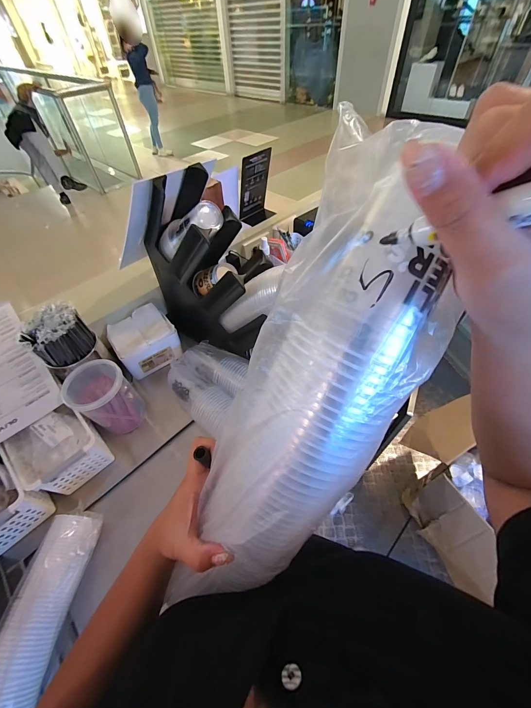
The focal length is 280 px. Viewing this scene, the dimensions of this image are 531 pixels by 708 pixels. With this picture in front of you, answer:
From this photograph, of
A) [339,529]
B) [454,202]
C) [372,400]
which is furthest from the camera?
[339,529]

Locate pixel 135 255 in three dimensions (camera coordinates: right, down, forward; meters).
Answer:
(-0.314, -0.238, 0.671)

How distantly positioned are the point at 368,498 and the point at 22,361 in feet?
4.716

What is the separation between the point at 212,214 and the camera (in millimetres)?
555

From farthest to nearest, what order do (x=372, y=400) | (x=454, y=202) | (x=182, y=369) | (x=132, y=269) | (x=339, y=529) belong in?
(x=339, y=529) > (x=132, y=269) > (x=182, y=369) > (x=372, y=400) > (x=454, y=202)

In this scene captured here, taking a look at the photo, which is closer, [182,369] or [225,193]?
[182,369]

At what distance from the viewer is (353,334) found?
17.6 cm

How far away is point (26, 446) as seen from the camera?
20.97 inches

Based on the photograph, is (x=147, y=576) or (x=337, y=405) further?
(x=147, y=576)

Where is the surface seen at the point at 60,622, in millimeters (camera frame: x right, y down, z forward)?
(-323, 421, 433)

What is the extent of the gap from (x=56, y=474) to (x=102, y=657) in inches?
13.71

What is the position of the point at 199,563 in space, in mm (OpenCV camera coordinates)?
(-55, 173, 229)

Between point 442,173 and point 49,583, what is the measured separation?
26.90 inches

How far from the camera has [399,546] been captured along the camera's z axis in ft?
3.875

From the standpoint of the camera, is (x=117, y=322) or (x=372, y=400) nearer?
(x=372, y=400)

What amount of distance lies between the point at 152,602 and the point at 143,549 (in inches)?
2.23

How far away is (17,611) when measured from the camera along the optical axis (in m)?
0.414

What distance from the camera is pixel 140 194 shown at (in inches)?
20.73

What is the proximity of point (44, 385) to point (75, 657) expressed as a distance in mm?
480

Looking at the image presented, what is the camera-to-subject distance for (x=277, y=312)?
195 millimetres

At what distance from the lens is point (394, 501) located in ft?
4.297

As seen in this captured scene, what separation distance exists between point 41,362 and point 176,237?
411 millimetres

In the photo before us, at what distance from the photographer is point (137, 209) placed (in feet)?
1.805
